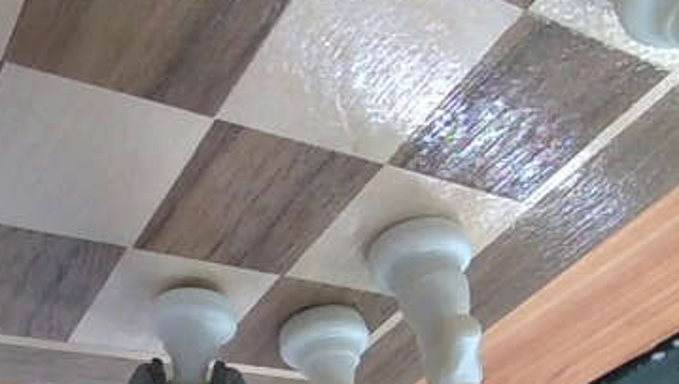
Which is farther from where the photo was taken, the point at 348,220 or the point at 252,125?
the point at 348,220

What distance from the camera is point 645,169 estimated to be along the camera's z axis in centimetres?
14.9

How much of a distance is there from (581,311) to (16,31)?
0.610 ft

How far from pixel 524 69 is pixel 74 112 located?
0.063 m

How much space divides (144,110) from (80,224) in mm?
26

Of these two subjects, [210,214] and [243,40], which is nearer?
[243,40]

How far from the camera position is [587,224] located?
0.522 feet

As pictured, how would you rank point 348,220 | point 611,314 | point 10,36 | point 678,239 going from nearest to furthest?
point 10,36
point 348,220
point 678,239
point 611,314

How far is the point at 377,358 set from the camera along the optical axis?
0.595ft

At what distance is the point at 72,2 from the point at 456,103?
2.24 inches

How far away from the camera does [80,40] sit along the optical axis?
3.88 inches

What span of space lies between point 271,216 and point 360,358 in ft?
0.145

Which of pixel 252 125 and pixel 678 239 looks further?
pixel 678 239

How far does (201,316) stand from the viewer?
14.3 centimetres

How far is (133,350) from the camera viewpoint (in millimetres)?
156

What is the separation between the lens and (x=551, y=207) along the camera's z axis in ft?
0.498

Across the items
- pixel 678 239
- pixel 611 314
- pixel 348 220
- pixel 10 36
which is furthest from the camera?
pixel 611 314

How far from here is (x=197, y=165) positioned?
121 millimetres

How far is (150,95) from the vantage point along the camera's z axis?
0.355ft

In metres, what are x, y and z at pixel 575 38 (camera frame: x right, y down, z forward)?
(0.031, -0.020, 0.121)

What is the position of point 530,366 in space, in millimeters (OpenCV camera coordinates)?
(58, 54, 262)

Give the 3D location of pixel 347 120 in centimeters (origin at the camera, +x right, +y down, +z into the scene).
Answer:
(0.0, -1.0, 12.1)

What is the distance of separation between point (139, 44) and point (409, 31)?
0.115 feet
